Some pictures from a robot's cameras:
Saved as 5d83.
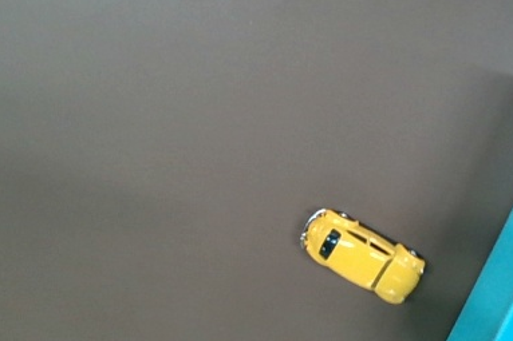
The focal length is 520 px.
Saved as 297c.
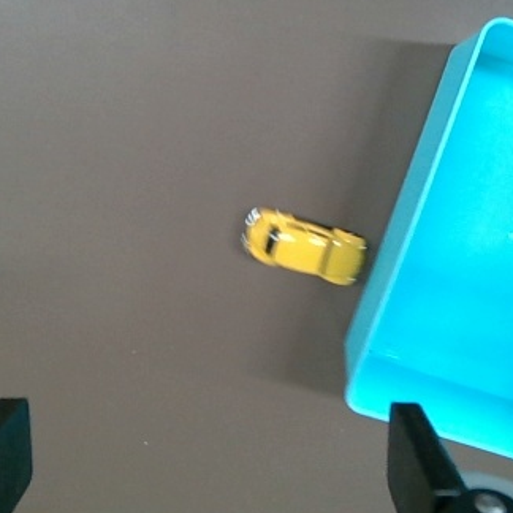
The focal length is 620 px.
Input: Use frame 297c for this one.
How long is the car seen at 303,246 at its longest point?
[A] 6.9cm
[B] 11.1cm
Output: B
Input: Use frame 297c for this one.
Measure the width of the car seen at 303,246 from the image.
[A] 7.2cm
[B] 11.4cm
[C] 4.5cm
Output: C
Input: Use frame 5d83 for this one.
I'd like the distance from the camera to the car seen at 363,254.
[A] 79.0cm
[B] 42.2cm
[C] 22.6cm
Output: B
